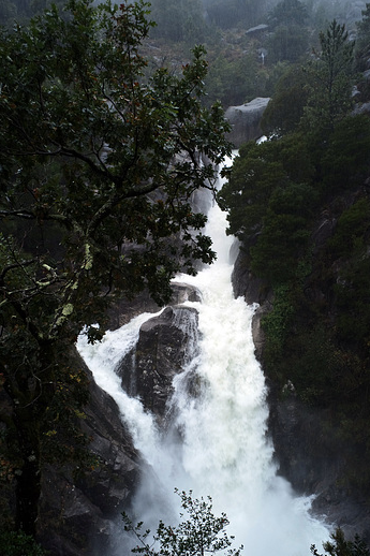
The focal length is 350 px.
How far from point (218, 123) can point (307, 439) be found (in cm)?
1467

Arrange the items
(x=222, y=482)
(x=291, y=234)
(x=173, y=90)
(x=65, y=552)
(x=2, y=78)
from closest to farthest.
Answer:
(x=2, y=78)
(x=173, y=90)
(x=65, y=552)
(x=222, y=482)
(x=291, y=234)

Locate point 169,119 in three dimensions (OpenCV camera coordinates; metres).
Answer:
(-0.20, -2.16, 4.92)

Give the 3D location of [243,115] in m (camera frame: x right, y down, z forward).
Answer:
(6.39, -17.48, 38.59)

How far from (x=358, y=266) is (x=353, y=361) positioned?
162 inches

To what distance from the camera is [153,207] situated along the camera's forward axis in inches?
257

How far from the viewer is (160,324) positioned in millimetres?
18691

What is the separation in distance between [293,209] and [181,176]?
1335 centimetres

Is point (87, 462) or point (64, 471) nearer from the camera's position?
point (87, 462)

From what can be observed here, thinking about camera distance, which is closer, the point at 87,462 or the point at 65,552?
the point at 87,462

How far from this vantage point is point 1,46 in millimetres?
4878

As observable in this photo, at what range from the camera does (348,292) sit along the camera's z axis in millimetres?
15185

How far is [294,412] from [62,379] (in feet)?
42.6

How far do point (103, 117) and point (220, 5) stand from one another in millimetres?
77667

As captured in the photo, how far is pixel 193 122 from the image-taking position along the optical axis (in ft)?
19.8

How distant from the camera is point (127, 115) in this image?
17.9ft

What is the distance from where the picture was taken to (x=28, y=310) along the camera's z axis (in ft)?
19.2

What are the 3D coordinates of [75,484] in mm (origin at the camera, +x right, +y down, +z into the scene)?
(-4080, 7701, 12619)

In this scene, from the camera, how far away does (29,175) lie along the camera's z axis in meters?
5.61

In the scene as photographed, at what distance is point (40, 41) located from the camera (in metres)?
4.97

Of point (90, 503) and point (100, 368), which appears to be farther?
point (100, 368)

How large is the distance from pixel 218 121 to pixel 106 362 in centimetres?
1503

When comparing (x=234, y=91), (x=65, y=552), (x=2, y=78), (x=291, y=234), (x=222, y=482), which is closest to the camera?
(x=2, y=78)
